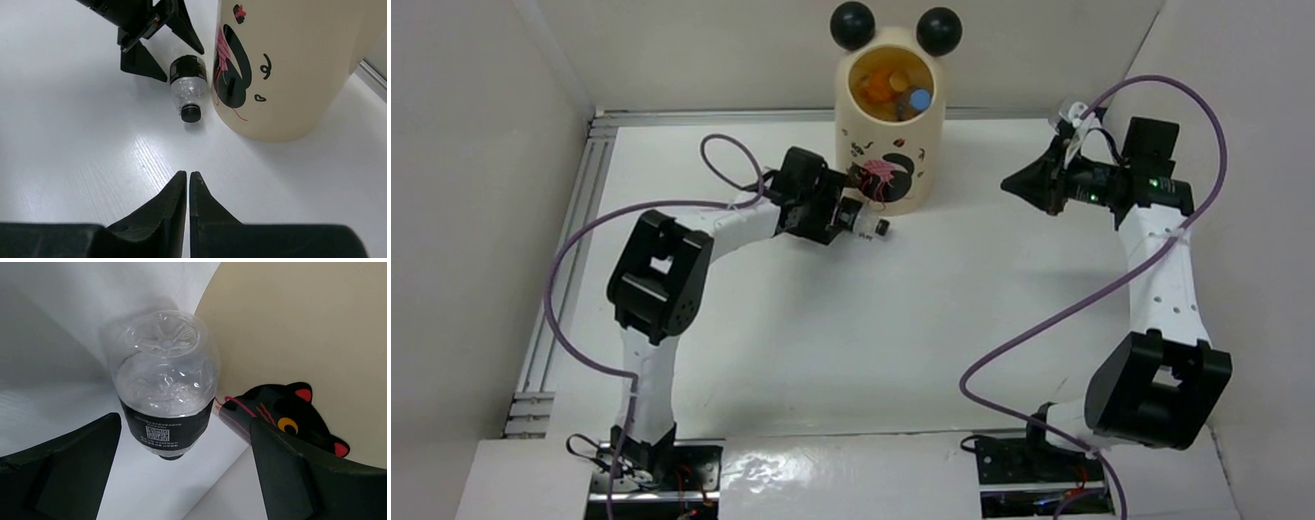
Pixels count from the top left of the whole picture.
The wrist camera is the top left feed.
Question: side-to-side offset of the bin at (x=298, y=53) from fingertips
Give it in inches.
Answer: Right: 4.2 inches

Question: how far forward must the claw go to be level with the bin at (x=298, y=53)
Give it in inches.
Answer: About 6.7 inches

